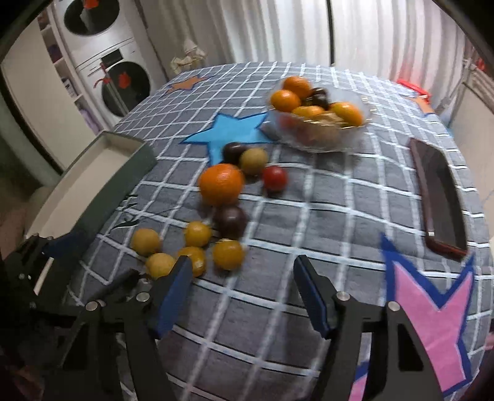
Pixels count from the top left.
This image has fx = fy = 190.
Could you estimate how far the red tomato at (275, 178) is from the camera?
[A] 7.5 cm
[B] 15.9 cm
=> [B] 15.9 cm
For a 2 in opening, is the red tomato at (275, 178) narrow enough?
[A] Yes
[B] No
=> [A] Yes
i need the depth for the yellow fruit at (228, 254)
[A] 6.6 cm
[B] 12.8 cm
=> [B] 12.8 cm
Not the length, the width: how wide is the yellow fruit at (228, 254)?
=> 2.3 cm
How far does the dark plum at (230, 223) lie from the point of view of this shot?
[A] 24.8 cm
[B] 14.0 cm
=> [B] 14.0 cm
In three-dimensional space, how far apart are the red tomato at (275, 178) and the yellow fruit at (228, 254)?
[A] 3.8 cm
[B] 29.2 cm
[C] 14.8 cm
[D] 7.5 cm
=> [D] 7.5 cm
